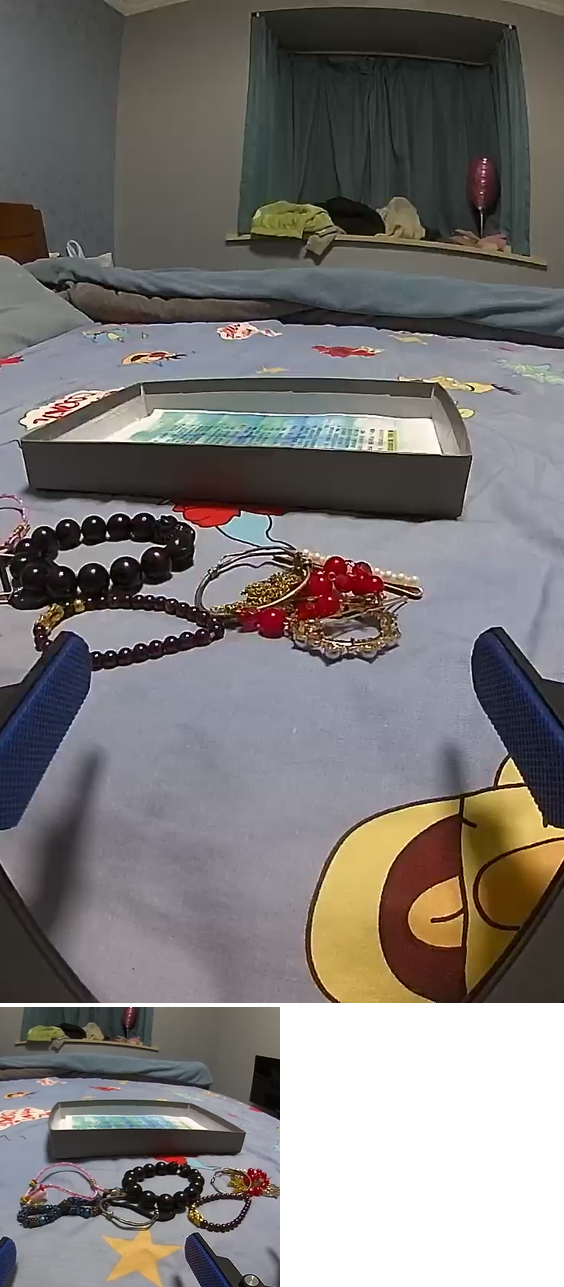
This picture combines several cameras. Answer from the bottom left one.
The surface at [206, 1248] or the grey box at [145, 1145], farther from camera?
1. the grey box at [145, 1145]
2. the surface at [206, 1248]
1.
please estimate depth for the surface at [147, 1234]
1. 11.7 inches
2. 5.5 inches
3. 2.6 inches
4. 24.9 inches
2.
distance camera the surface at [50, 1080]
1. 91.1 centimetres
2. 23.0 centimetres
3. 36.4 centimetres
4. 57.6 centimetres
1.
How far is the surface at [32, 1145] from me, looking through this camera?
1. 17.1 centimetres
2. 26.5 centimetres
2.
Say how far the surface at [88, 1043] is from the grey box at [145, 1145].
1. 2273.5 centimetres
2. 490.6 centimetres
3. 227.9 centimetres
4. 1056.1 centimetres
3.
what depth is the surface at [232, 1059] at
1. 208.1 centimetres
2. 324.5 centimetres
1.
